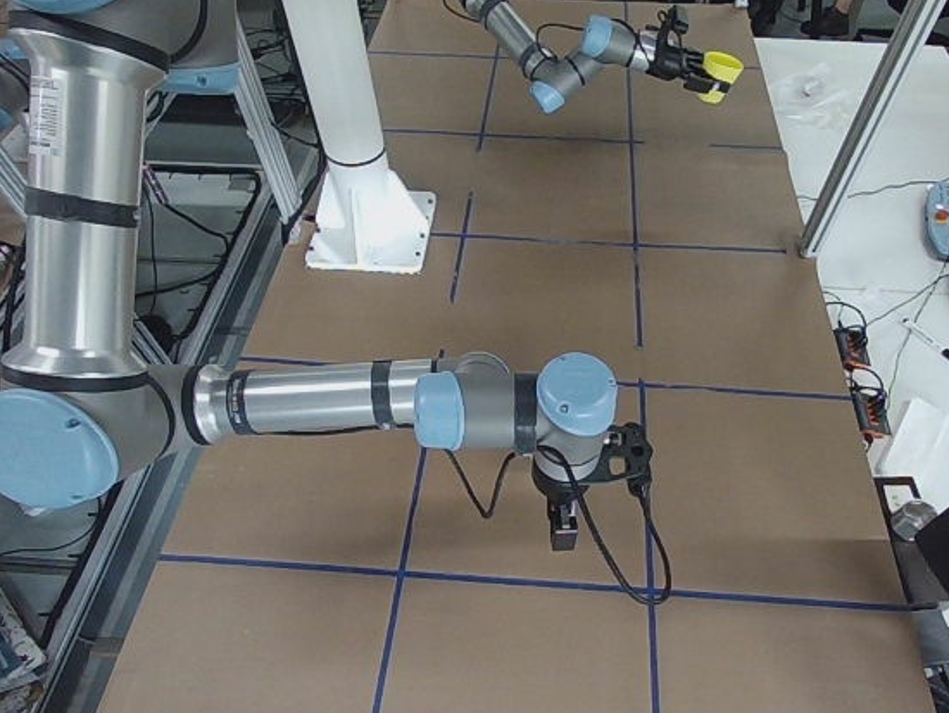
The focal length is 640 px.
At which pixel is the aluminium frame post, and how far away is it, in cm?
(917, 19), 101.6 cm
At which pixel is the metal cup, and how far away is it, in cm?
(911, 515), 109.8 cm
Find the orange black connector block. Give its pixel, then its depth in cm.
(868, 392), 129.4 cm
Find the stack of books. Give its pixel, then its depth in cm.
(6, 667), 151.1 cm
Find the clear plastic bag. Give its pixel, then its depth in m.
(806, 94), 1.960 m
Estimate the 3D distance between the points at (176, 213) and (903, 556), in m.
2.70
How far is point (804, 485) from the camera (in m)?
1.11
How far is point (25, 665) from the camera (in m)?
1.55
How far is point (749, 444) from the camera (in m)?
1.16
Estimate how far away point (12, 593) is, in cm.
170.3
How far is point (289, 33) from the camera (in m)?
1.10
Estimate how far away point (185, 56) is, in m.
0.63
